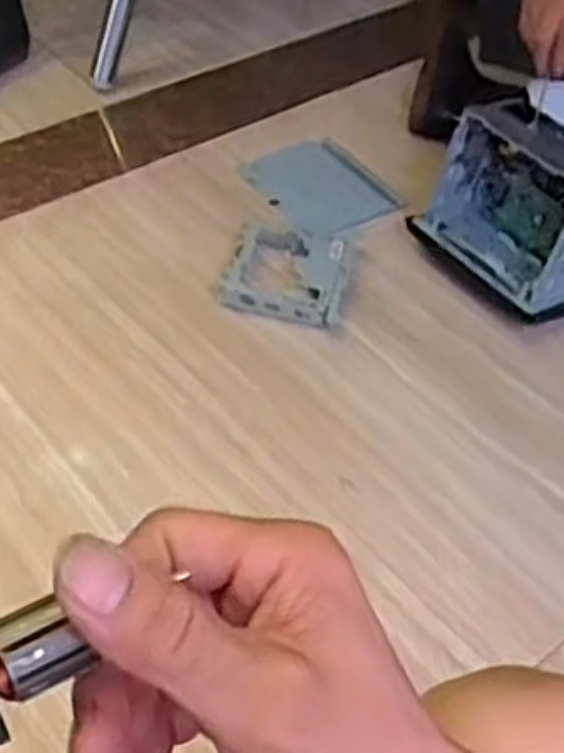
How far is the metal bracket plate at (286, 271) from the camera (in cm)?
118.1
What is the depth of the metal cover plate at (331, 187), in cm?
133.1
